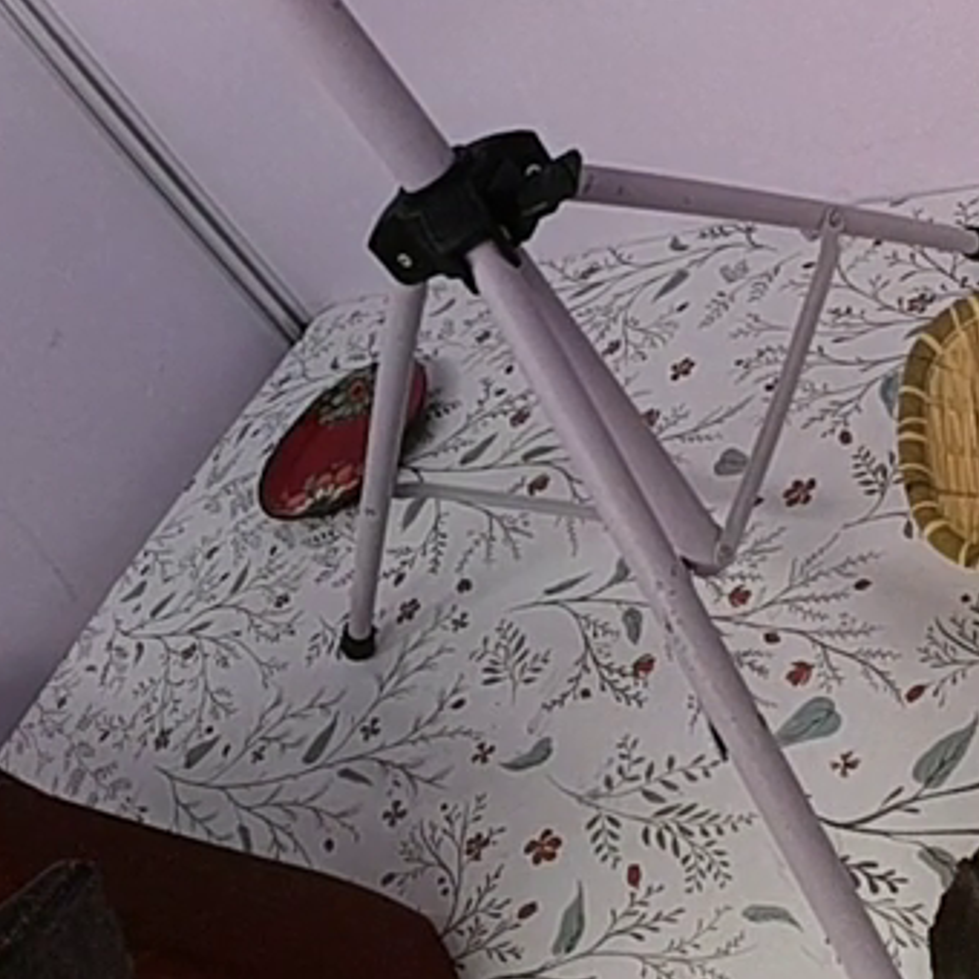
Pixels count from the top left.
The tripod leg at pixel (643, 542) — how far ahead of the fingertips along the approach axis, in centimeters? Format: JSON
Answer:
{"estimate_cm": 15.4}
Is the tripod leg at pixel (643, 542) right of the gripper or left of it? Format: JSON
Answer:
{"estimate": "right"}
